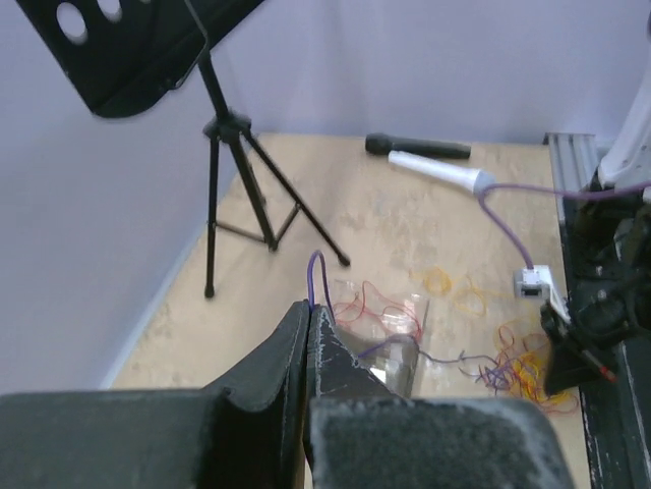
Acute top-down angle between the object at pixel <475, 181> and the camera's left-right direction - 37 degrees
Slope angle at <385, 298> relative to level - 0 degrees
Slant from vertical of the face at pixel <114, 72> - 10 degrees
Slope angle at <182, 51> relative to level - 23 degrees
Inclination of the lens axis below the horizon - 49 degrees
